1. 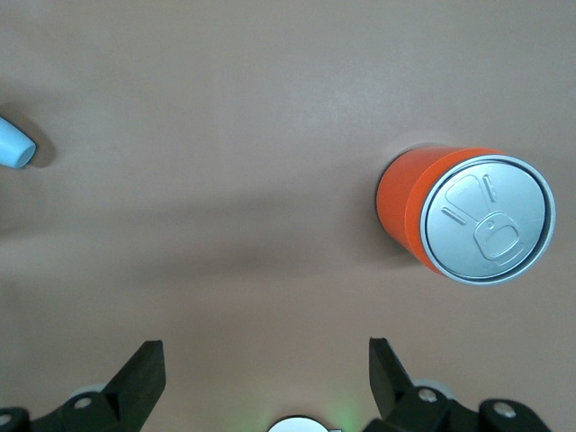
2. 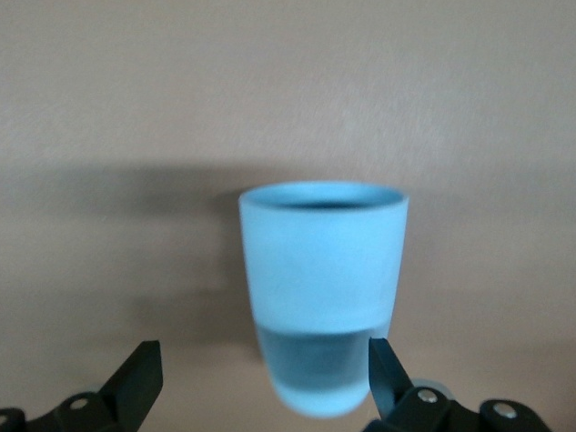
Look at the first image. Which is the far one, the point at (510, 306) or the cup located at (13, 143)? the point at (510, 306)
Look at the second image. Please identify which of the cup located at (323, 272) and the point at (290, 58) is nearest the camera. the cup located at (323, 272)
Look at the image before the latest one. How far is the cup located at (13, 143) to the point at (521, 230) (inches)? 30.0 inches
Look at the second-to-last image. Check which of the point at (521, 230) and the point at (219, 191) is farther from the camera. the point at (219, 191)
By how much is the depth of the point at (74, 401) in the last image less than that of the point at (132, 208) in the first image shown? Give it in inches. 20.8 inches
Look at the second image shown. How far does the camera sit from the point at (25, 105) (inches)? 7.3 inches
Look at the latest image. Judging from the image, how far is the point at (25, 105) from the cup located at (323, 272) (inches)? 7.2 inches
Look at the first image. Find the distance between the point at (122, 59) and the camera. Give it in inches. 22.8 inches
